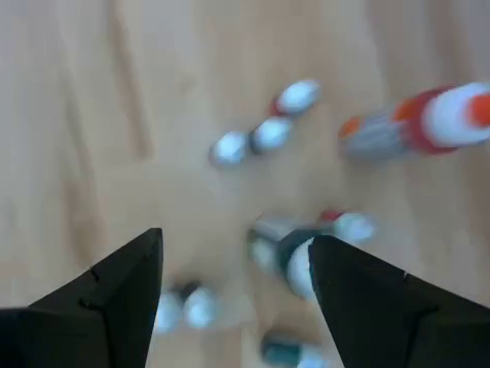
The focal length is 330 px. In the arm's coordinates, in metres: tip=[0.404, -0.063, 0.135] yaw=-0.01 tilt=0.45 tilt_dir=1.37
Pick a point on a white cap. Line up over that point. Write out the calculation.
White cap: pixel (299, 97)
Spot straight below the gripper: (209, 230)
Gap right in the picture ≈ 0.050 m
Gap up in the picture ≈ 0.082 m
Picture right, in the arm's axes = (cos(yaw), sin(yaw)) = (cos(-0.01), sin(-0.01)) = (1.000, -0.010)
Picture up, in the arm's axes = (-sin(yaw), cos(yaw)) = (0.010, 1.000)
Move = gap right * picture right + gap up * picture up = 0.050 * (1.000, -0.010) + 0.082 * (0.010, 1.000) = (0.051, 0.082) m
Target = tip + move = (0.404, -0.063) + (0.051, 0.082) = (0.455, 0.019) m
Length of the move = sqrt(0.051^2 + 0.082^2) = 0.097 m
Lined up to begin with (within 0.02 m)? 0.097 >= 0.02, so no
